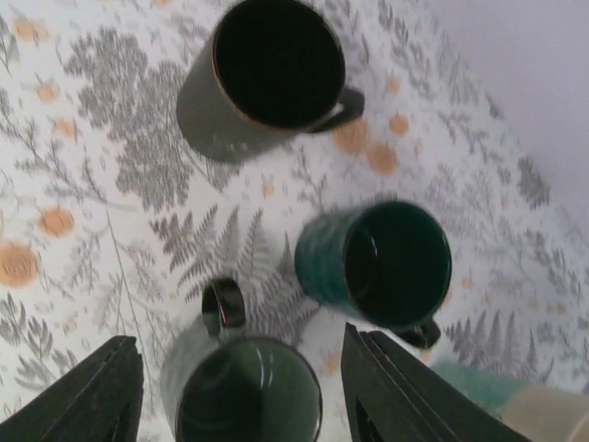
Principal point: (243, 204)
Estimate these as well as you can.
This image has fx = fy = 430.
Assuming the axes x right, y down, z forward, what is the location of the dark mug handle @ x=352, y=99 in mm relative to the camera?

(70, -68, 278)

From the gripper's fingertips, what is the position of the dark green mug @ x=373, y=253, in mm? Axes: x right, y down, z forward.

(108, 7, 268)

